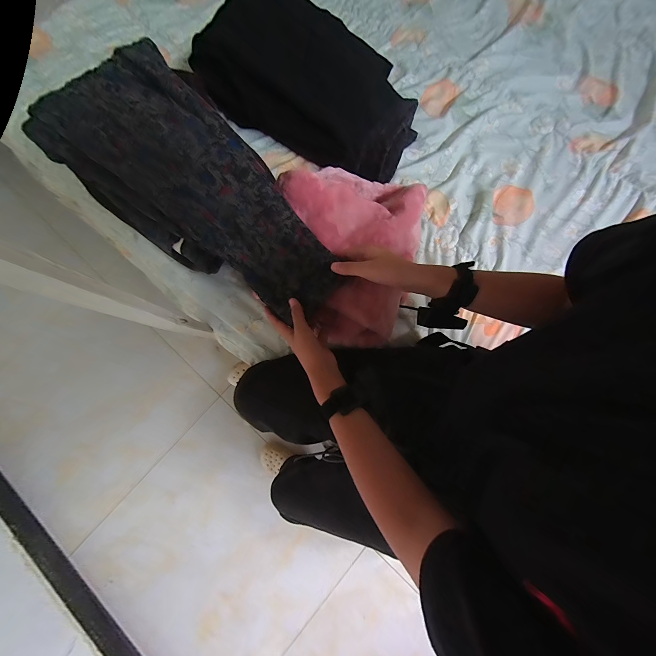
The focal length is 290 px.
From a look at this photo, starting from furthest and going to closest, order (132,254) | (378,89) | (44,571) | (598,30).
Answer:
1. (44,571)
2. (598,30)
3. (132,254)
4. (378,89)

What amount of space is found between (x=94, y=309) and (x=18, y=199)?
666 mm

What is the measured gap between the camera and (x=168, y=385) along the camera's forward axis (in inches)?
46.80

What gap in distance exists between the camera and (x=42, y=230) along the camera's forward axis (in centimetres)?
136.4

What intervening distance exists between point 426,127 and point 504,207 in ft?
0.835

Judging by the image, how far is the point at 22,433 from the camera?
111.9 centimetres

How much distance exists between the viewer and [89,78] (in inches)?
18.82

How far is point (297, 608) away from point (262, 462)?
52.4 cm

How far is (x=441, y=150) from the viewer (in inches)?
24.67

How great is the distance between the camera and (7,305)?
3.582 ft

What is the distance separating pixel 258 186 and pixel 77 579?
1456 mm

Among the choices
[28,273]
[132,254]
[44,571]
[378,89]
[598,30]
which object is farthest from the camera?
[28,273]

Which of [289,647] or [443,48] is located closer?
[443,48]

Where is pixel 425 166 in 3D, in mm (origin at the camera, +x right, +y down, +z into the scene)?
(214, -357, 630)

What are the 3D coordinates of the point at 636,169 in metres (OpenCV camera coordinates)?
(0.685, -0.351, 0.633)

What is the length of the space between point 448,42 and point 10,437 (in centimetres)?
195.9

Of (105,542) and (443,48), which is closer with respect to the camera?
(443,48)

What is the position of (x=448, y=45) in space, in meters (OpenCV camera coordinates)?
(0.300, -0.703, 0.710)

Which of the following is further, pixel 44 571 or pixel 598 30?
pixel 44 571

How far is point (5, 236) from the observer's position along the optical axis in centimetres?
127.3

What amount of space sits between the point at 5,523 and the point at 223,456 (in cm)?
77.3

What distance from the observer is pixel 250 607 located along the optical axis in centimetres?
101.5

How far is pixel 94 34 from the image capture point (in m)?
0.734
